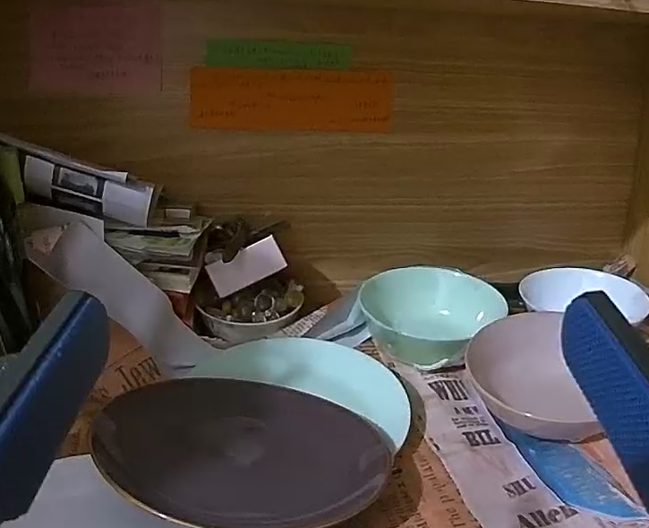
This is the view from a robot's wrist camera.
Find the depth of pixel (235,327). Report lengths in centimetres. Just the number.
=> 49.9
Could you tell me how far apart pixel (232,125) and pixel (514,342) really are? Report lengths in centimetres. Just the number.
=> 34.0
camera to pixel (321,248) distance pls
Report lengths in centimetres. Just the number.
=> 59.0
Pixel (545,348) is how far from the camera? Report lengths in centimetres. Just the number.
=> 47.4
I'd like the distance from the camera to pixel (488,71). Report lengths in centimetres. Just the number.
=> 53.0
